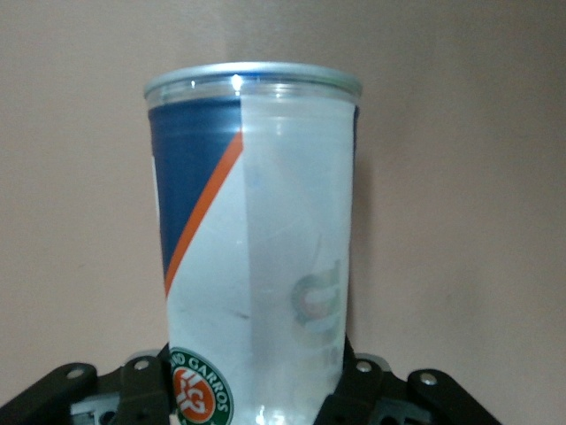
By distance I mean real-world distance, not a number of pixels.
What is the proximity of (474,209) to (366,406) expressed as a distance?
6.23 inches

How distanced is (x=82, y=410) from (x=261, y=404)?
0.173 feet

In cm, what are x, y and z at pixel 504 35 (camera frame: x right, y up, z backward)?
(12.1, 10.0, -18.8)

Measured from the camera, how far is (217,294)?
0.097 metres

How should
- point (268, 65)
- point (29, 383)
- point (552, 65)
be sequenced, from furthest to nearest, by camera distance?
point (29, 383)
point (552, 65)
point (268, 65)

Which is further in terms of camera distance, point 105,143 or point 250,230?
point 105,143

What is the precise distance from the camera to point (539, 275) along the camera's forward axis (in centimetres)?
21.0

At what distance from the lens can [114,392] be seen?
0.348 ft

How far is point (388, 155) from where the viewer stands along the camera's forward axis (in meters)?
0.203

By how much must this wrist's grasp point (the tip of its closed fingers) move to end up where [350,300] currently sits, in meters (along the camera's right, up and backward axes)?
(0.052, 0.008, -0.056)

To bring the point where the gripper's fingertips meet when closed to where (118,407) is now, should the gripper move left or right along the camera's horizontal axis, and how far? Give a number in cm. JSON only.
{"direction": "left", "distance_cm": 3.5}

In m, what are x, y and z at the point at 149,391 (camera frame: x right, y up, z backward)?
(-0.039, -0.050, -0.097)

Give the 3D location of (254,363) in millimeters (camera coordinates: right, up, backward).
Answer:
(-9, -43, -100)

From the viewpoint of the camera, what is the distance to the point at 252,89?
8.7cm

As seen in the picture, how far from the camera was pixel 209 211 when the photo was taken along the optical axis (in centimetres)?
9.3

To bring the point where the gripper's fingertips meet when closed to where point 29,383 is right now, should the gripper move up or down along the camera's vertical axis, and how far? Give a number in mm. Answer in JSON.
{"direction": "down", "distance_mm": 59}

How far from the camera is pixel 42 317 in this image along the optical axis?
0.774 feet

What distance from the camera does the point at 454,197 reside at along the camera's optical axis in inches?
8.08

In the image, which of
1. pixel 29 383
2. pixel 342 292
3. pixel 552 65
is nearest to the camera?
pixel 342 292

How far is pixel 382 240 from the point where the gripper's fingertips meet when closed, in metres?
0.097

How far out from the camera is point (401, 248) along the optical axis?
21.3 centimetres

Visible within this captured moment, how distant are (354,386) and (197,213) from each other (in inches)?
2.73

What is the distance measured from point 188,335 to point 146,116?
0.153 m

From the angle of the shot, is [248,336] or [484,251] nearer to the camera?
[248,336]

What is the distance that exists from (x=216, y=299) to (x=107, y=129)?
164mm

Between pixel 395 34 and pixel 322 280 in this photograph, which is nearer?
pixel 322 280

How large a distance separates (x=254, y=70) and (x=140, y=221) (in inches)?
6.45
